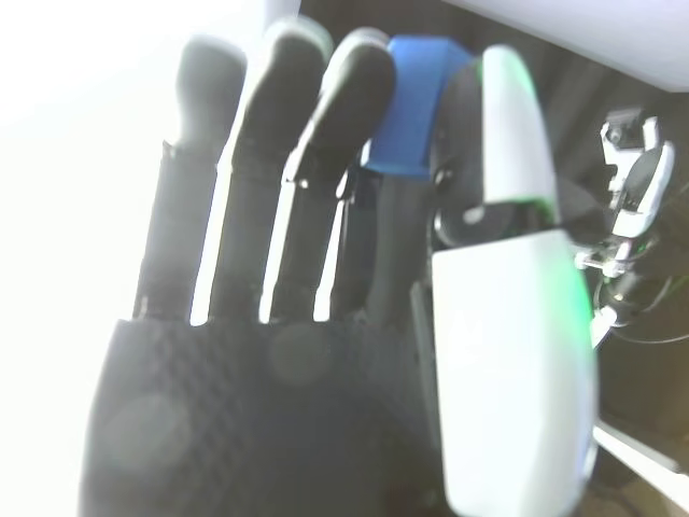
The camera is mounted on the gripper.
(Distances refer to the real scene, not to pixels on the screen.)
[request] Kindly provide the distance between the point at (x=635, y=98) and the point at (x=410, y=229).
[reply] Approximately 21.8 inches.
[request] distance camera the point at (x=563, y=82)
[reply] About 30.6 inches from the camera.
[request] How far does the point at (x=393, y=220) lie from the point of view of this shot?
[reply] Approximately 37.3 inches.
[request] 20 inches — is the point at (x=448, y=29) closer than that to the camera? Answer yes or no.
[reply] no
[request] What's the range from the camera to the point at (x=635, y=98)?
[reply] Roughly 28.8 inches.
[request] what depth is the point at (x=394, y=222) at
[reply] Maybe 37.3 inches.
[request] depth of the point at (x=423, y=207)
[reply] Maybe 35.8 inches.
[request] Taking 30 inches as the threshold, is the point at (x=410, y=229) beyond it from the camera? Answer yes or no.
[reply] yes
